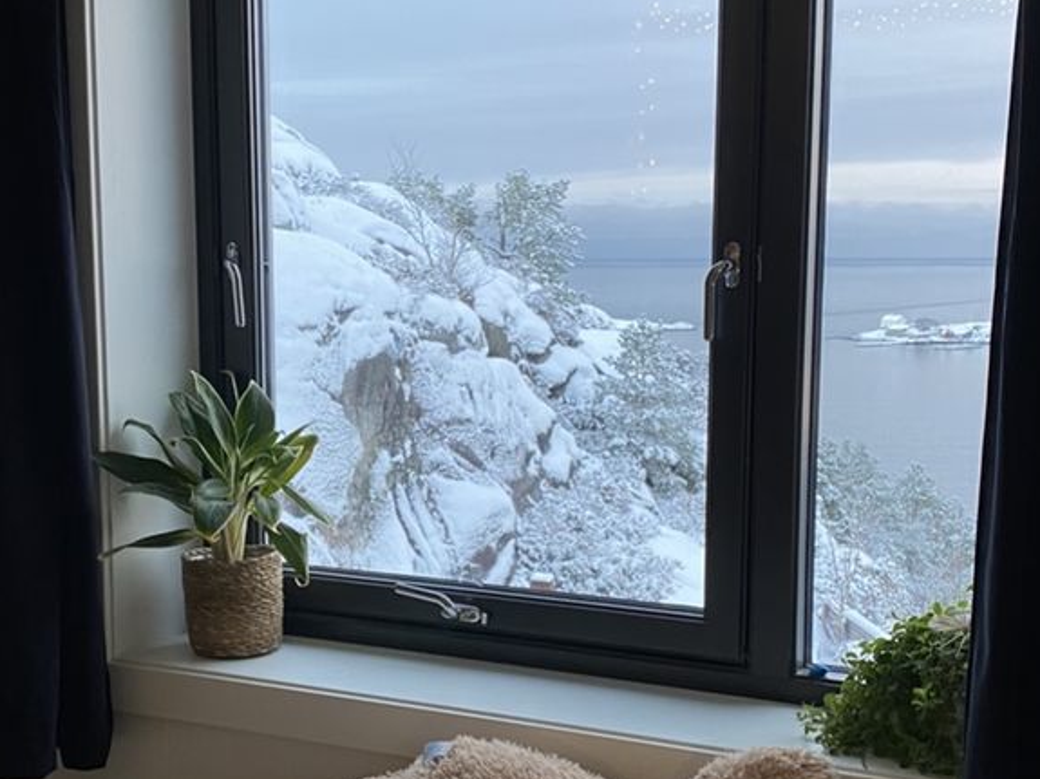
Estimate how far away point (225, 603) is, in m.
2.443
